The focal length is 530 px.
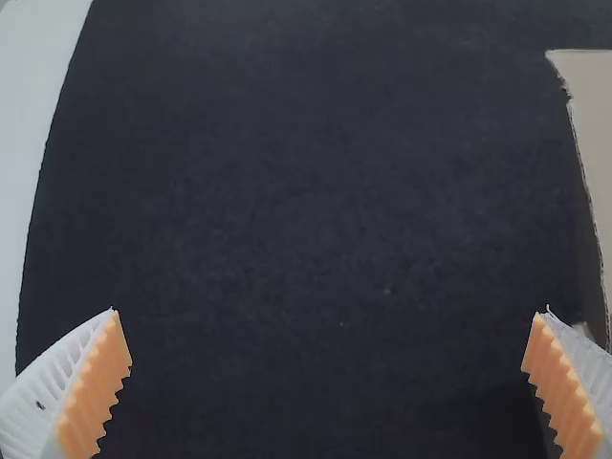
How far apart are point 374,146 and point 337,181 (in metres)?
0.044

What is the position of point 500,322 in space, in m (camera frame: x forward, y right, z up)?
(0.318, 0.109, -0.053)

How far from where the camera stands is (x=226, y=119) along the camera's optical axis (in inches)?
17.29

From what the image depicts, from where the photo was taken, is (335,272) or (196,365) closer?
(196,365)

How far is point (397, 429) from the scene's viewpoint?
0.949 feet

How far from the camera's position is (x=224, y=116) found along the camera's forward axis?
17.41 inches

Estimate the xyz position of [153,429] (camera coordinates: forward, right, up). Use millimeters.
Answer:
(300, -113, -122)

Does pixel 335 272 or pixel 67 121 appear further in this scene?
pixel 67 121

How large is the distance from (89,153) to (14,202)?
0.294 ft

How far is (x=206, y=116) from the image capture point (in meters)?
0.444

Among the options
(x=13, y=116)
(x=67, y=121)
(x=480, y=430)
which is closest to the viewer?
(x=480, y=430)

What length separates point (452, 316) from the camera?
32.5cm

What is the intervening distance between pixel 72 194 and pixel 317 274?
237 millimetres

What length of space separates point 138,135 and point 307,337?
0.825 feet

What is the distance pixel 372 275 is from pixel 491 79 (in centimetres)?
22.7

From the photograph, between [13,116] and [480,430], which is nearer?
[480,430]

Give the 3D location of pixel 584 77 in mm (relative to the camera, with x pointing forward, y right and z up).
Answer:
(207, 118, 75)

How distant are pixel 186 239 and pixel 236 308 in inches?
2.79

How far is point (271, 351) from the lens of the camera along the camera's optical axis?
0.323 metres

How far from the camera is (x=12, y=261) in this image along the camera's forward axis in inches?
15.00

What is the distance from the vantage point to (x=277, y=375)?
0.315m

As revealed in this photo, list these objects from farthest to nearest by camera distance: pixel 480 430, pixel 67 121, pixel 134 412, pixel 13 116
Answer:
pixel 67 121, pixel 13 116, pixel 134 412, pixel 480 430

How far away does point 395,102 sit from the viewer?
0.431 metres
